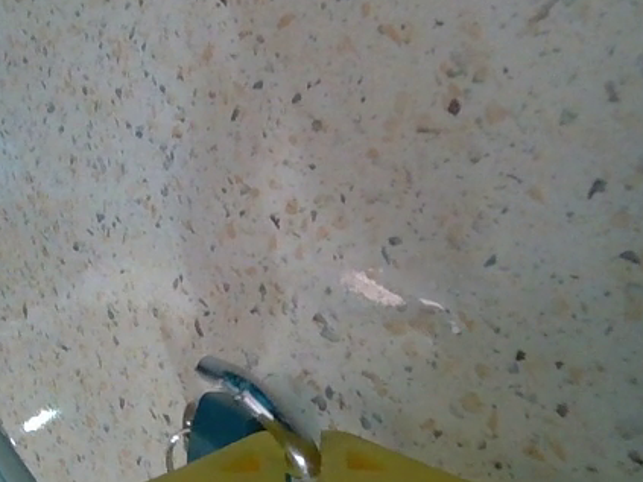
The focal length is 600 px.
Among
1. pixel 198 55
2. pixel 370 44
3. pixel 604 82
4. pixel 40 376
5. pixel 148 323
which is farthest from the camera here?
pixel 40 376

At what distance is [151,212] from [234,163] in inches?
1.29

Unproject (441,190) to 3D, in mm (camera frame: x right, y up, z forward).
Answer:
(17, 7, 87)

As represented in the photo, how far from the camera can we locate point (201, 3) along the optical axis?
116 mm

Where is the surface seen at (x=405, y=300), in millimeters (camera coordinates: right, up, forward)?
(13, -9, 94)

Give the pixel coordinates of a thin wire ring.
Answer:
(174, 441)

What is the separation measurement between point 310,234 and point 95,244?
7.9 cm

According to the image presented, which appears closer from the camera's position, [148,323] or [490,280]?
[490,280]

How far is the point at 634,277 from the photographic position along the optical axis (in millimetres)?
72

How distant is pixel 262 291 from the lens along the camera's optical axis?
4.55 inches

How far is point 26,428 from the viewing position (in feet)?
0.688

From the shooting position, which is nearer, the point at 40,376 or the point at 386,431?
the point at 386,431

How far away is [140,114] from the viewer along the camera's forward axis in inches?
5.33

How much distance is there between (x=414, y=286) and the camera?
92 millimetres

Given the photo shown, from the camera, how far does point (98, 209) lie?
15.4 cm

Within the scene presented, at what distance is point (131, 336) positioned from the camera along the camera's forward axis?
15.1cm

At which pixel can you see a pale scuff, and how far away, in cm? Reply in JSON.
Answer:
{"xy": [376, 289], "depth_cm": 9.7}

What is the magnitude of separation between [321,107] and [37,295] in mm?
134

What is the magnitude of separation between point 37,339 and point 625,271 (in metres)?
0.180
